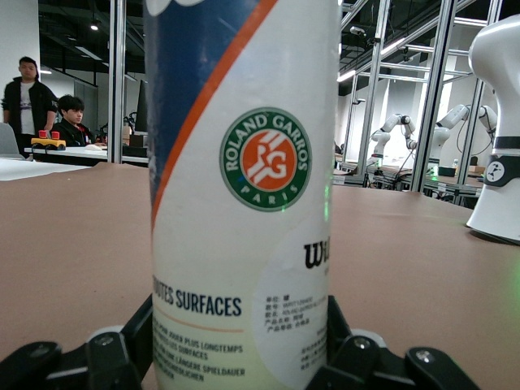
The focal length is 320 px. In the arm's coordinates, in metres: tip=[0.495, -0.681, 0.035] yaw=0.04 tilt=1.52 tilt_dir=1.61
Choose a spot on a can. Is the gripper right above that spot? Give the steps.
Can: pixel (242, 71)
Where the gripper would land: (237, 385)
Offset right in the picture ~ -0.004 m
Offset up in the picture ~ -0.060 m, ignoring height (the point only appears above the landing spot because of the viewpoint)
Picture right, in the arm's axes = (cos(yaw), sin(yaw)) = (cos(0.04), sin(0.04)) = (0.999, 0.040)
Picture up, in the arm's axes = (-sin(yaw), cos(yaw)) = (-0.040, 0.999)
Move = offset right * picture right + offset up * picture up = -0.004 * (0.999, 0.040) + (-0.060) * (-0.040, 0.999) = (-0.002, -0.060) m
Goal = tip + move = (0.495, -0.681) + (-0.002, -0.060) = (0.493, -0.741) m
Distance to move = sqrt((-0.002)**2 + (-0.060)**2) = 0.060 m
Lined up (within 0.02 m)? 0.060 >= 0.02, so no
